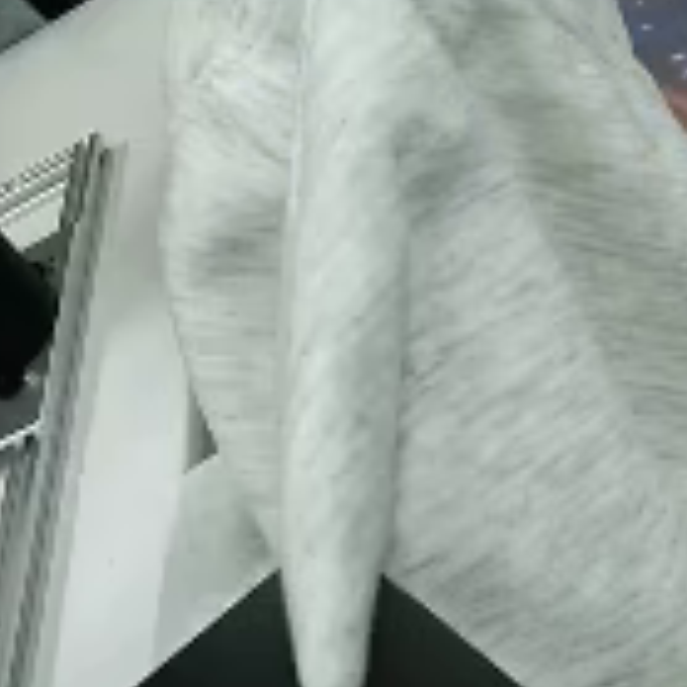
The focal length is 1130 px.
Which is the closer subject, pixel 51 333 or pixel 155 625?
pixel 155 625

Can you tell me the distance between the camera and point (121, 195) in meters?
0.793

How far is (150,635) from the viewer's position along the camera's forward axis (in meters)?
0.474

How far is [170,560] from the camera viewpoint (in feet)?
1.609

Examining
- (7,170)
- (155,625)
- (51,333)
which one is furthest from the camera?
(7,170)

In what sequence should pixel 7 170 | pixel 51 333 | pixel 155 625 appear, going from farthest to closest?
pixel 7 170, pixel 51 333, pixel 155 625

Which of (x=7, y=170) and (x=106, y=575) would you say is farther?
(x=7, y=170)

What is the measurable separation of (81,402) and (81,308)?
0.086 m

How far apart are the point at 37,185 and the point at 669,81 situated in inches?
19.44

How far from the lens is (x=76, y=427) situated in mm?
619

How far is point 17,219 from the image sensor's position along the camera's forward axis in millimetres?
840

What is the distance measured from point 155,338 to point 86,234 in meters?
0.147

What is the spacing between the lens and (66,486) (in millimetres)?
584

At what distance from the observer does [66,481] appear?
0.587 meters

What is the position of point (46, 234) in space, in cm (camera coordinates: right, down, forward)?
(-20.6, -7.5, 79.4)

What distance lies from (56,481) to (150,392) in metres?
0.068

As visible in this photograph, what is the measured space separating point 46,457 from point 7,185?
13.59 inches

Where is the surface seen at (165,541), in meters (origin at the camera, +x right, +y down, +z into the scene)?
(-0.082, 0.090, 0.512)

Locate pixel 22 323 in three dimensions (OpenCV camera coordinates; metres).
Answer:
(-0.185, -0.011, 0.654)

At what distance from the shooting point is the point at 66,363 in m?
0.656

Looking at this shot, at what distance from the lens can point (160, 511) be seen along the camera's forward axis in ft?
1.739

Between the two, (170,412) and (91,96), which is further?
(91,96)

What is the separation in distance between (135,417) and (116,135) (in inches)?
13.34
